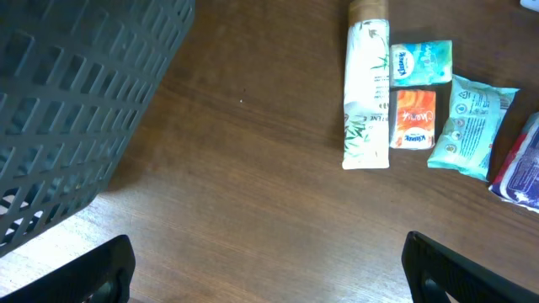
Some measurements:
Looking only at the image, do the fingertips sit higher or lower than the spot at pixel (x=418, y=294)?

higher

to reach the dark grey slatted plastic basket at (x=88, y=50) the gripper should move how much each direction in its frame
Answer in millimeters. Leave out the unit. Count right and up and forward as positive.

(-133, 52, 140)

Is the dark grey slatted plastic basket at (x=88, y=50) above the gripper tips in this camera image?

yes

